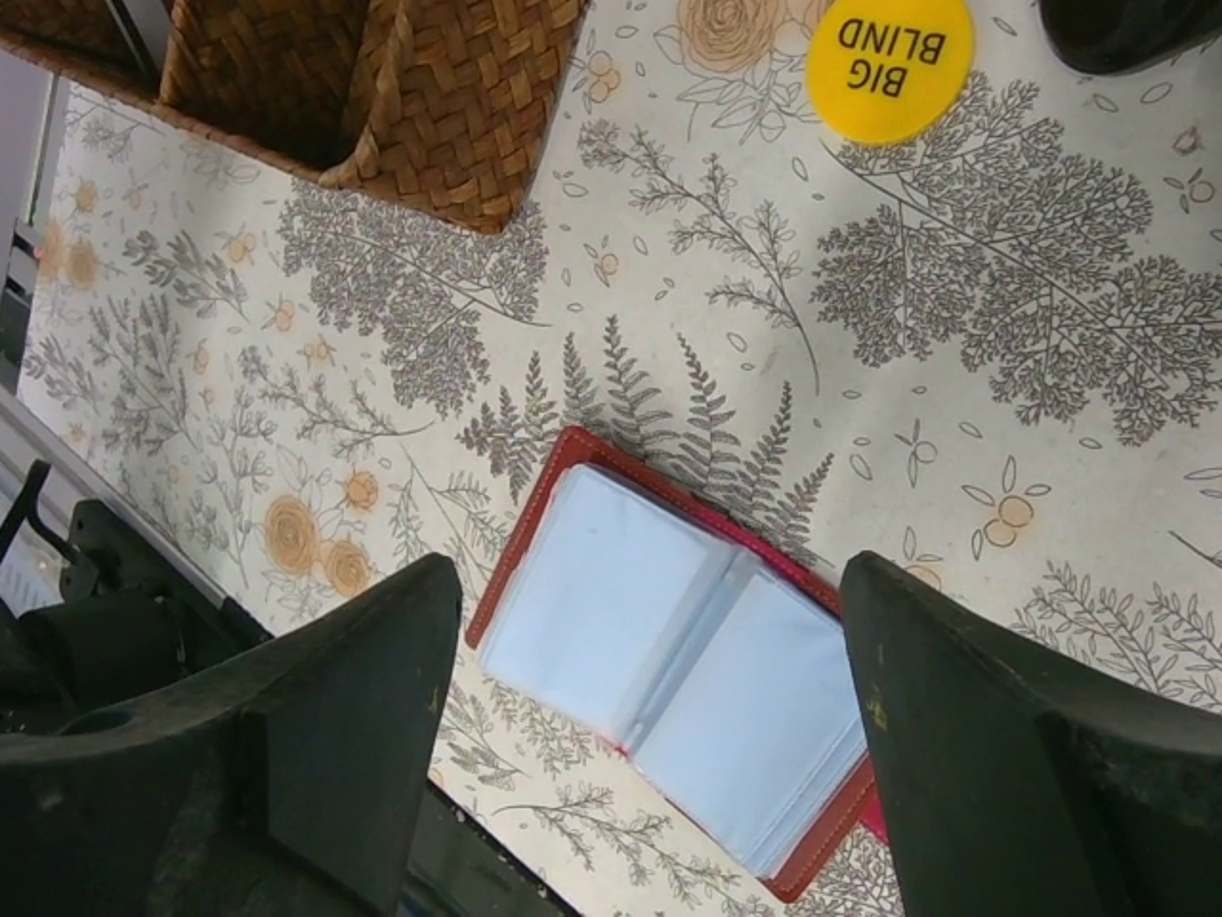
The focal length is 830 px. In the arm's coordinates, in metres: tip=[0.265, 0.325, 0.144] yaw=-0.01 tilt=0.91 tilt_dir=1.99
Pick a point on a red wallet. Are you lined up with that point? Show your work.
Red wallet: at (581, 447)
Spot straight below the gripper: (855, 495)
Offset right in the image ≈ -0.099 m
Offset up in the image ≈ 0.015 m
Image right, in the arm's axes = (cos(yaw), sin(yaw)) = (cos(-0.01), sin(-0.01)) = (1.000, -0.010)
Image up, in the arm's axes = (-sin(yaw), cos(yaw)) = (0.010, 1.000)
Move = offset right * image right + offset up * image up = -0.099 * (1.000, -0.010) + 0.015 * (0.010, 1.000) = (-0.099, 0.016) m
Goal = tip + move = (0.265, 0.325) + (-0.099, 0.016) = (0.166, 0.341) m
Distance to move = sqrt((-0.099)^2 + 0.016^2) = 0.100 m
Lined up (within 0.02 m)? 0.100 >= 0.02, so no
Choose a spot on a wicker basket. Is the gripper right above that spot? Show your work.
Wicker basket: at (384, 96)
Spot straight below the gripper: (855, 495)
Offset right in the image ≈ -0.121 m
Offset up in the image ≈ 0.124 m
Image right, in the arm's axes = (cos(yaw), sin(yaw)) = (cos(-0.01), sin(-0.01)) = (1.000, -0.010)
Image up, in the arm's axes = (-sin(yaw), cos(yaw)) = (0.010, 1.000)
Move = offset right * image right + offset up * image up = -0.121 * (1.000, -0.010) + 0.124 * (0.010, 1.000) = (-0.120, 0.125) m
Goal = tip + move = (0.265, 0.325) + (-0.120, 0.125) = (0.145, 0.450) m
Distance to move = sqrt((-0.120)^2 + 0.125^2) = 0.173 m
Lined up (within 0.02 m)? 0.173 >= 0.02, so no
